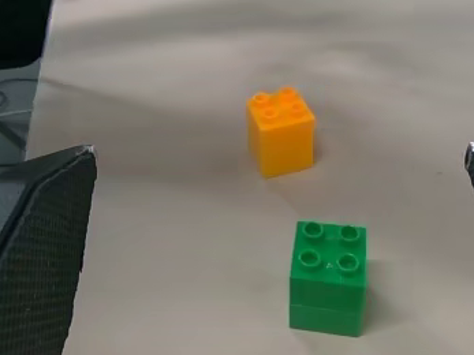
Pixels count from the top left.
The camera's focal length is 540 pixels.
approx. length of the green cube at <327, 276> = 1.8 in.
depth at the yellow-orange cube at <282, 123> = 11.6 in.
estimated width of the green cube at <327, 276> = 1.2 in.
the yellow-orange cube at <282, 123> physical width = 1.5 in.
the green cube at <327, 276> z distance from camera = 8.5 in.
